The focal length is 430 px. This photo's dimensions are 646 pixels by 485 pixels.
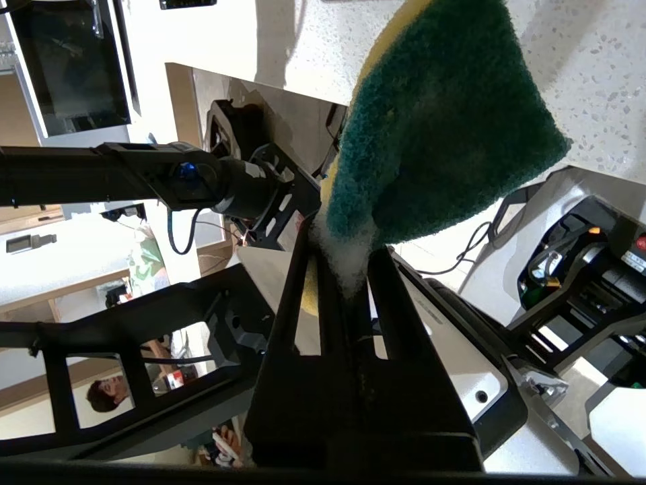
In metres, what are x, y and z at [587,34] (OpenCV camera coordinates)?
(0.150, -0.118, 0.253)

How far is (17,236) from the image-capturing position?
2.956 m

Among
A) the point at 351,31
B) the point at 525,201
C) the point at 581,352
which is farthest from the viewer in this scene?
the point at 525,201

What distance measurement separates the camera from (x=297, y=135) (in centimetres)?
221.9

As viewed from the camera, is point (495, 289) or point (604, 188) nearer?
point (604, 188)

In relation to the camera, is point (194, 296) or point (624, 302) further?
point (624, 302)

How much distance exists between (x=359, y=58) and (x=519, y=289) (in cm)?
83.0

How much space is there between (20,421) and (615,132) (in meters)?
4.023

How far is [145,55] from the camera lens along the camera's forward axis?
1.153 m

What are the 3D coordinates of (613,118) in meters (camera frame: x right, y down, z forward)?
(0.165, -0.071, 0.255)

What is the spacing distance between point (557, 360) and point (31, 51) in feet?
4.788

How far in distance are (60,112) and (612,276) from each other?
1.479m

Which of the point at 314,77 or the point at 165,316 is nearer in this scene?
the point at 165,316

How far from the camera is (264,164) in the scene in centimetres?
66.7

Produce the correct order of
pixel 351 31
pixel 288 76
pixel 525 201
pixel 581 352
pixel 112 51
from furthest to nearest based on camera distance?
pixel 112 51
pixel 525 201
pixel 581 352
pixel 288 76
pixel 351 31

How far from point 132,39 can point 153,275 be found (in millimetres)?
899

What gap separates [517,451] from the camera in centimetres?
38.4

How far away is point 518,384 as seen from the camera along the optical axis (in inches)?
16.61

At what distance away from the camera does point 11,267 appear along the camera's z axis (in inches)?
114.75

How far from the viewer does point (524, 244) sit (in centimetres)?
102.7

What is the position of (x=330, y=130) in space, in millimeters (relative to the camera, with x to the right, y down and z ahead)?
(29, -504, 1948)

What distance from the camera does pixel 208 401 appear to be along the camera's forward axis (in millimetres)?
251

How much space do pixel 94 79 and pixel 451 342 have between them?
1.288m
